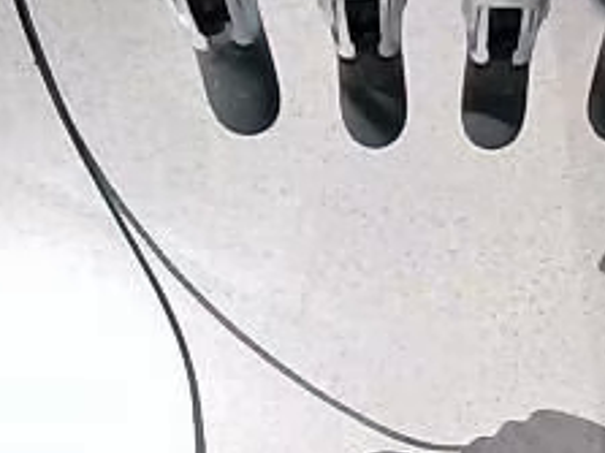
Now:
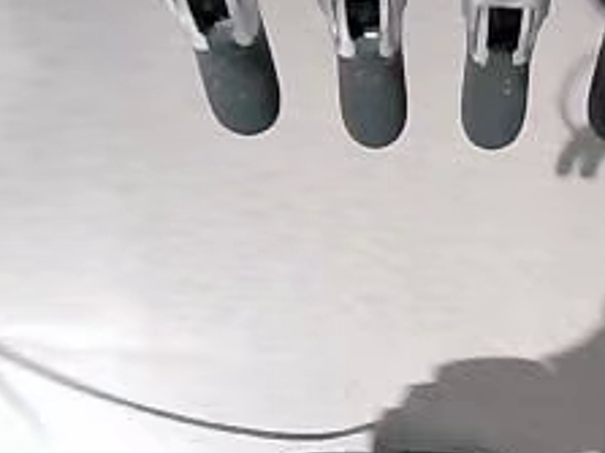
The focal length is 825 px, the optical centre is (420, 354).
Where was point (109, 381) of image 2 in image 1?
[252, 324]
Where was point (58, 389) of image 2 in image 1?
[205, 316]
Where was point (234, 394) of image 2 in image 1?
[357, 375]
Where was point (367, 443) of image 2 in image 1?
out of view
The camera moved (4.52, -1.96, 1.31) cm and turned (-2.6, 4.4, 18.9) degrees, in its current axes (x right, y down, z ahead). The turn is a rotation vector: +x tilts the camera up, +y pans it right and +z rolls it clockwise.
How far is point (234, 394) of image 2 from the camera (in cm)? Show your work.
In image 1: (357, 375)
Lens distortion: small
Without the rotation = (357, 375) rotated by (2.6, -4.4, -18.9) degrees = (298, 368)
Parallax in x = 298 - 234 = 64 px
Pixels from centre = 298 - 420 = -122 px
Depth = (focal length * move right - pixels from centre * move ahead) / parallax = (825 * 4.52 - (-122) * 1.31) / 64 = (3729 - (-159.82)) / 64 = 3888.82 / 64 = 60.8 cm
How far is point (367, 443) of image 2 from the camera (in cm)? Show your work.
In image 1: out of view, so can't triangulate
Depth by eye: about 63.4 cm
